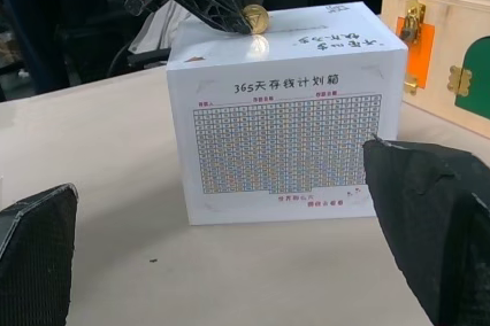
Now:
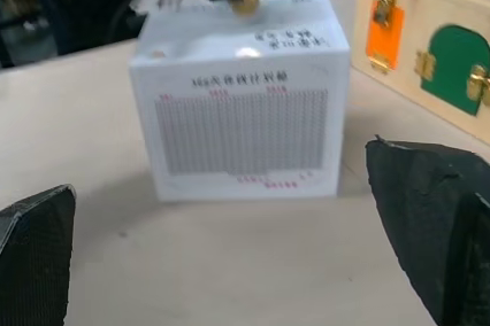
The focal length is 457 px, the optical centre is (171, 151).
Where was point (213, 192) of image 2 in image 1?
[251, 212]
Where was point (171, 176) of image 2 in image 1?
[206, 195]
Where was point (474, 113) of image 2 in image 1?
out of view
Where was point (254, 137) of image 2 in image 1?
[299, 148]
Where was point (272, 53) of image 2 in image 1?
[322, 54]
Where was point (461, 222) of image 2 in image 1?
on the gripper
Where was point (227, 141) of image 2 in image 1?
[268, 154]
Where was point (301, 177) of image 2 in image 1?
[349, 194]
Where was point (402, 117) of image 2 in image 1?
[438, 136]
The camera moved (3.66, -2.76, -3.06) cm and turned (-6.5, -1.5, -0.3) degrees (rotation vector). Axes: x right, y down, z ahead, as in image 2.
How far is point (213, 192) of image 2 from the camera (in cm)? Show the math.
Match in image 1: (251, 212)
Lens distortion: small
Without the rotation = (251, 212) rotated by (6.5, 1.5, 0.3) degrees = (262, 160)
Shift in x = 262 − 213 = 49 px
Pixels from centre = 262 − 171 = 91 px
Depth = (focal length × move right − pixels from centre × move ahead) / shift = (457 × 3.66 − 91 × (-3.06)) / 49 = (1672.62 − (-278.46)) / 49 = 1951.08 / 49 = 39.8 cm
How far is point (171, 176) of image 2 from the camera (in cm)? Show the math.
Match in image 1: (206, 195)
Lens distortion: small
Without the rotation = (206, 195) rotated by (6.5, 1.5, 0.3) degrees = (218, 143)
Shift in x = 218 − 171 = 47 px
Pixels from centre = 218 − 171 = 47 px
Depth = (focal length × move right − pixels from centre × move ahead) / shift = (457 × 3.66 − 47 × (-3.06)) / 47 = (1672.62 − (-143.82)) / 47 = 1816.44 / 47 = 38.6 cm
